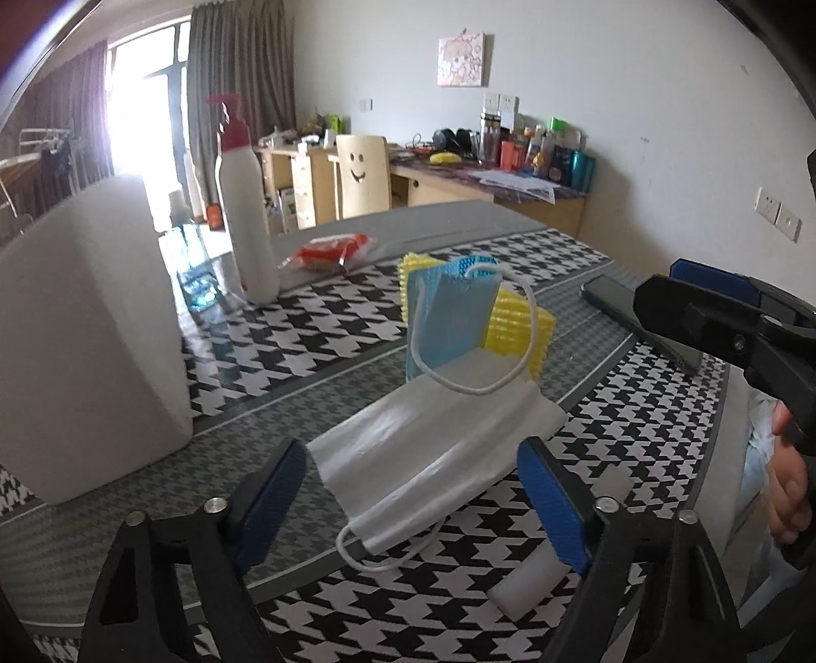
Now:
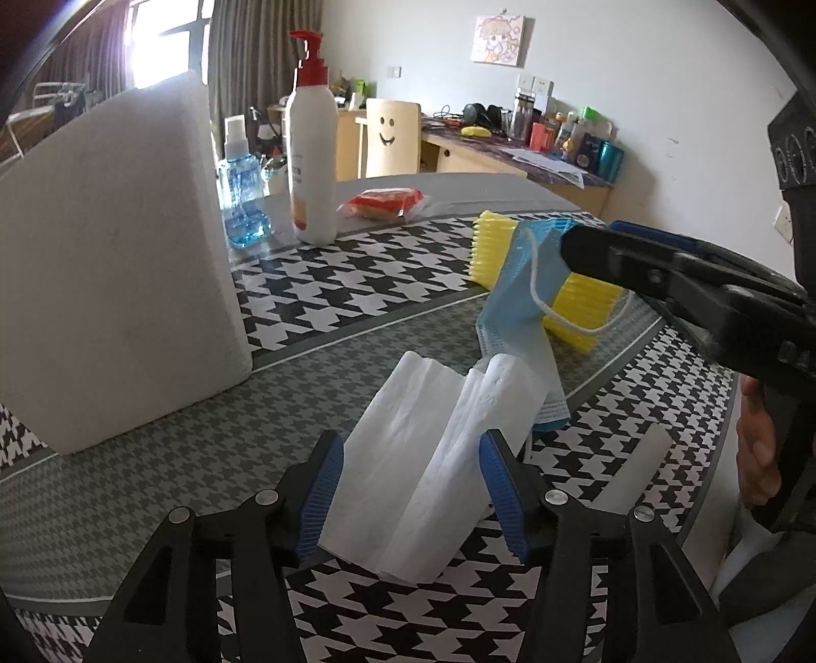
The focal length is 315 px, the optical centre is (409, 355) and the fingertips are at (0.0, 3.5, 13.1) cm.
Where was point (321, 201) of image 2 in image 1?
[258, 262]
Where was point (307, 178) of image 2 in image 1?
[241, 242]
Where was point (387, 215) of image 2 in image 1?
[330, 265]
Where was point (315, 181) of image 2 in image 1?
[249, 244]
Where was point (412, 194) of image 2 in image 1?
[354, 240]
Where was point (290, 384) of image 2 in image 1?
[222, 448]
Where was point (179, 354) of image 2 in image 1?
[125, 425]
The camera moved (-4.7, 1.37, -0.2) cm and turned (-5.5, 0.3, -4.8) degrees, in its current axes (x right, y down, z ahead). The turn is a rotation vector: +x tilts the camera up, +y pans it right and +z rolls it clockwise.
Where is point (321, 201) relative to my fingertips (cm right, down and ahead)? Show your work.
Match in image 1: (258, 262)
Lens distortion: too large to triangulate
Estimated depth: about 21.4 cm
Right of the camera: about -6.8 cm
Down from the camera: about -11.8 cm
From the fingertips = (right, down, depth) - fingertips = (-6.8, -11.8, 21.4) - (0.0, 3.5, 13.1) = (-6.8, -15.3, 8.3) cm
Would closing now pinch that exact spot? no
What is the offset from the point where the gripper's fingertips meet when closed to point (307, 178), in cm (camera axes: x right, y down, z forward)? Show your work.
Match in image 1: (241, 242)
Lens distortion: too large to triangulate
Estimated depth: about 19.7 cm
Right of the camera: about -7.5 cm
Down from the camera: about -13.1 cm
From the fingertips = (right, down, depth) - fingertips = (-7.5, -13.1, 19.7) - (0.0, 3.5, 13.1) = (-7.5, -16.6, 6.6) cm
Would closing now pinch that exact spot? no
